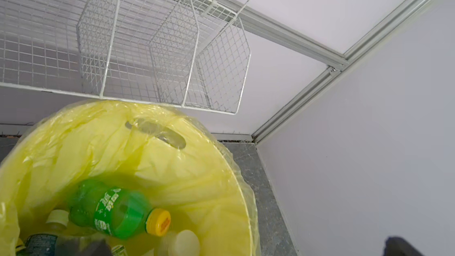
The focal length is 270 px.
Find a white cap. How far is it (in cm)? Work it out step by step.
Position in the image: (184, 245)
Edge pixels: (168, 253), (199, 244)
Size in the image = √((199 - 168)² + (253 - 244)²) = 32 px
True size ≈ 4.3 cm
Depth = focal length × true size / size in the image = 270 × 4.3 / 32 = 36.3 cm
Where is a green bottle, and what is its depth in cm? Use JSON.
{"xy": [111, 210], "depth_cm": 36.8}
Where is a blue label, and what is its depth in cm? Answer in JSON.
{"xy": [41, 243], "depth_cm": 38.6}
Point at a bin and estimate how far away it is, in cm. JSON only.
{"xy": [138, 144], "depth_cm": 38.8}
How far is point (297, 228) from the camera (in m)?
0.816
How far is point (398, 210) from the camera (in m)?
0.647
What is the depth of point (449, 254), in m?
0.572
